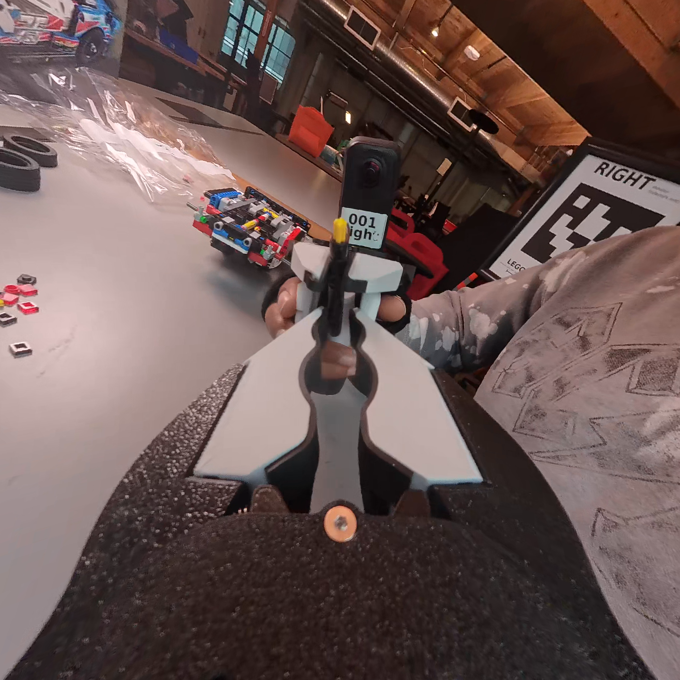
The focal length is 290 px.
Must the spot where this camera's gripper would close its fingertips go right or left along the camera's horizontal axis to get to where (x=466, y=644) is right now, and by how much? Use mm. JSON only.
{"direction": "right", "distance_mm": 17}

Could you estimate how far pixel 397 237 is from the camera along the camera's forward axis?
3.283ft

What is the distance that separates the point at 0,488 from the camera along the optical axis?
13.3 cm

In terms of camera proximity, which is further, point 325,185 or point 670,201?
point 325,185

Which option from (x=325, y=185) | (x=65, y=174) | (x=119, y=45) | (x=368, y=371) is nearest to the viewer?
(x=368, y=371)

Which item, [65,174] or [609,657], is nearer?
[609,657]

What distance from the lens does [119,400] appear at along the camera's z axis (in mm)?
189

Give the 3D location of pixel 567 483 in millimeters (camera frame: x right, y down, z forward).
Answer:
(153, 96, 192)

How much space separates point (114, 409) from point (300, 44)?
7014mm

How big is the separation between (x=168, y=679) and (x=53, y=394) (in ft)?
0.66

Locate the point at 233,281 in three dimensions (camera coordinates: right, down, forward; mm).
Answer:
(-135, -74, 363)

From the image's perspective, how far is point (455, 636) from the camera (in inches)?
1.57

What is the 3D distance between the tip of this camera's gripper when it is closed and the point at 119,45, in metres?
0.66

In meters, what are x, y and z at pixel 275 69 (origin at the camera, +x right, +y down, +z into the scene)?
(-1.117, -4.666, 4.930)

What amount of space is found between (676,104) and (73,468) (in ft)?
17.28

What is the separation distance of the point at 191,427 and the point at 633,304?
33.1 cm

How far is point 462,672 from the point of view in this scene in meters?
0.04

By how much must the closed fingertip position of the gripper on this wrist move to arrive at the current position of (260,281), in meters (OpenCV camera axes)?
(-0.110, -0.067, 0.245)

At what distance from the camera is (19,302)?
0.666ft

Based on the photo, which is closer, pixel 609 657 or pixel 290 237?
pixel 609 657

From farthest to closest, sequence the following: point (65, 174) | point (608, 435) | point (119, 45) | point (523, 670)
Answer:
point (119, 45)
point (65, 174)
point (608, 435)
point (523, 670)

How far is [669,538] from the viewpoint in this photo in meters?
0.14

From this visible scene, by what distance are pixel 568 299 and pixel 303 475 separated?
1.091 feet

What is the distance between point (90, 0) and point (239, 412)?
2.212 feet

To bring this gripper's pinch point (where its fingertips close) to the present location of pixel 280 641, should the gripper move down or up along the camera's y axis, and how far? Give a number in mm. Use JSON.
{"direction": "down", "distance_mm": 56}

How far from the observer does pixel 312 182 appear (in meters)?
1.09

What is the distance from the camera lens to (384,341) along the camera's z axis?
0.356 feet
